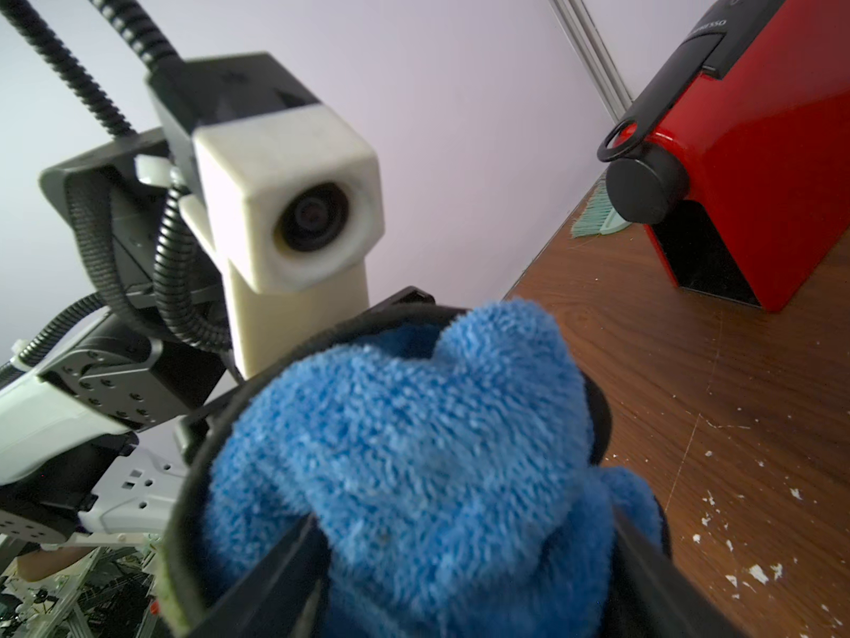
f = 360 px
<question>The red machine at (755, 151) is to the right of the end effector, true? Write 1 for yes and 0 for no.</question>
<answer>1</answer>
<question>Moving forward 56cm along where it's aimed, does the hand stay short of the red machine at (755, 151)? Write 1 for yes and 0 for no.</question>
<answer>0</answer>
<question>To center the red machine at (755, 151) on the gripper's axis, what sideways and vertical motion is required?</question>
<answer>22.9cm right, 7.5cm up</answer>
